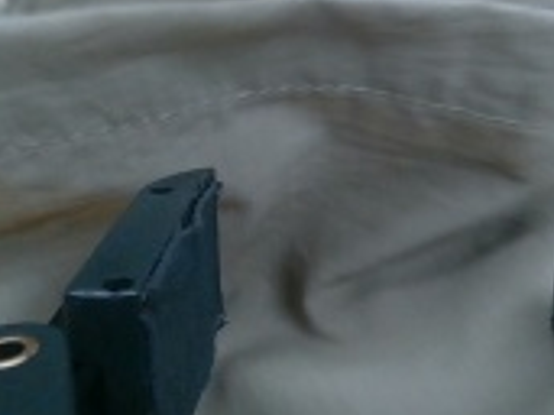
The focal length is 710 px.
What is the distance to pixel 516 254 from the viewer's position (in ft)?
0.609

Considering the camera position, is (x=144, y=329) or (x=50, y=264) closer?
(x=144, y=329)

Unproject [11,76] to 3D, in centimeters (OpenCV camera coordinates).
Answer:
(-6.0, -3.0, 16.2)

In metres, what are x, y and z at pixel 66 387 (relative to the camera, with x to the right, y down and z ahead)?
(-0.018, 0.016, 0.064)

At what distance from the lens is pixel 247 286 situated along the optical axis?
0.586 ft

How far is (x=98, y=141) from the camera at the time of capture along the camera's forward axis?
0.171m

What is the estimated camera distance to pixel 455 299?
0.589ft

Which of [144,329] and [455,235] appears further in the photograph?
[455,235]

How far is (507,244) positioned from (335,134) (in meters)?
0.055

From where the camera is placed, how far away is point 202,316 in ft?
0.310

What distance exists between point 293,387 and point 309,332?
0.048 feet

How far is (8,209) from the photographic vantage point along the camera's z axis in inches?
7.03

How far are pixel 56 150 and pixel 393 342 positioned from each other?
0.094 metres

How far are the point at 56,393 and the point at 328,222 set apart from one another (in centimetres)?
12.4

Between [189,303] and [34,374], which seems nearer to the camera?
[34,374]

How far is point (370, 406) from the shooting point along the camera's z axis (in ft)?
0.540

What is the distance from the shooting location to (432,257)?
18.4 centimetres
